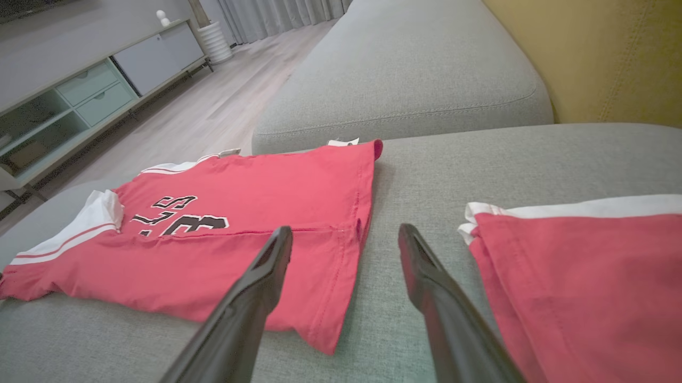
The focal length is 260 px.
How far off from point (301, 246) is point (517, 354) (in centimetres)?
14.8

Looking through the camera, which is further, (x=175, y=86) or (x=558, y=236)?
(x=175, y=86)

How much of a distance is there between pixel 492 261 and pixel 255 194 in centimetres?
23.4

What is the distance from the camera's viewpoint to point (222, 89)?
2078mm

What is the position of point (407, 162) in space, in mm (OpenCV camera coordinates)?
(69, -52, 274)

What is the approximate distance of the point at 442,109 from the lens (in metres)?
0.406

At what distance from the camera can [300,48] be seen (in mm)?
2348

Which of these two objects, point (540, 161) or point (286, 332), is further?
point (540, 161)

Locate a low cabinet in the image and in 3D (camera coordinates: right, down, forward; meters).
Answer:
[80,96], at (-1.687, -0.756, 1.615)

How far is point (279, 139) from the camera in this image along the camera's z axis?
1.645ft

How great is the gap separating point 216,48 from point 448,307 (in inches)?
137.20

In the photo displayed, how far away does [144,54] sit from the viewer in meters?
1.989

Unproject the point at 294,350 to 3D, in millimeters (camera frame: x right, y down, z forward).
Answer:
(-29, 85, 162)

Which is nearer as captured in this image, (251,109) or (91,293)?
(91,293)

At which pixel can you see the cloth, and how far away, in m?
(256, 186), 0.301 m

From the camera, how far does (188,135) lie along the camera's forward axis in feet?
5.161

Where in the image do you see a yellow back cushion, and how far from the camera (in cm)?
(613, 53), 29.4 cm

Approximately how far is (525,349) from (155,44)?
2898mm

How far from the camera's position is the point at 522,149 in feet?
0.825

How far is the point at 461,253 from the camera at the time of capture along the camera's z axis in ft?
0.590
